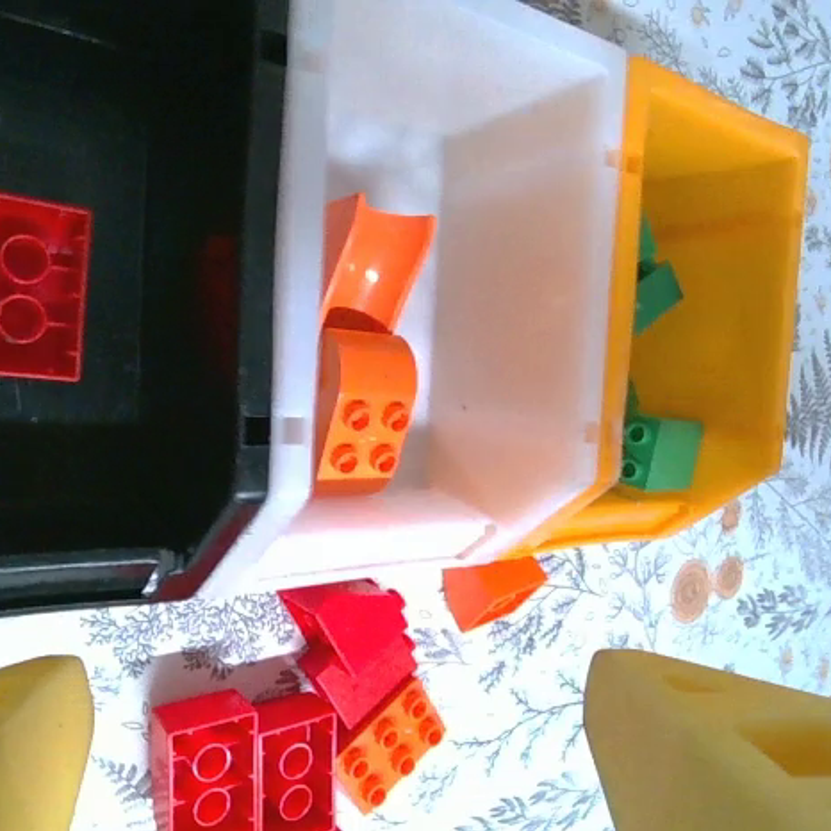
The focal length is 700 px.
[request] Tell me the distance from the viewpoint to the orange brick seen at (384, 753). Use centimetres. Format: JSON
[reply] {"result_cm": 27.1}
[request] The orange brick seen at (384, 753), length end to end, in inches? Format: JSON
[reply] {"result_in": 1.8}
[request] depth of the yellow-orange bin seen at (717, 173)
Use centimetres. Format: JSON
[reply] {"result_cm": 29.3}
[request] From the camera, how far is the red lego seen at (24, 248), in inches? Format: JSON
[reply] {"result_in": 7.3}
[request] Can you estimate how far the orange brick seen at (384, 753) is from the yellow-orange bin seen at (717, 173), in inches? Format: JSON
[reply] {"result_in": 10.9}
